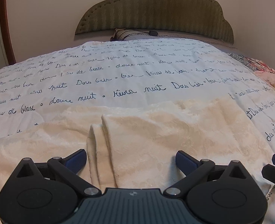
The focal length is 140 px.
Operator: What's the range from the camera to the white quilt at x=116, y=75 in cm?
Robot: 31.7 cm.
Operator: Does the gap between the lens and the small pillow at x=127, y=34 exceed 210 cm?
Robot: no
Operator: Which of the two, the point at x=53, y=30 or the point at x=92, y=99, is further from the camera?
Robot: The point at x=53, y=30 is more distant.
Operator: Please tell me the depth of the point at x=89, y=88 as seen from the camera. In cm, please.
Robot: It's roughly 27.0 cm from the lens.
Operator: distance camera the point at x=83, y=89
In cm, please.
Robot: 26.6 cm from the camera.
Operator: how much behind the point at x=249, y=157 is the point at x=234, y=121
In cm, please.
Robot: by 4.5 cm
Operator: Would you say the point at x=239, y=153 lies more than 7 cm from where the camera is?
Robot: yes
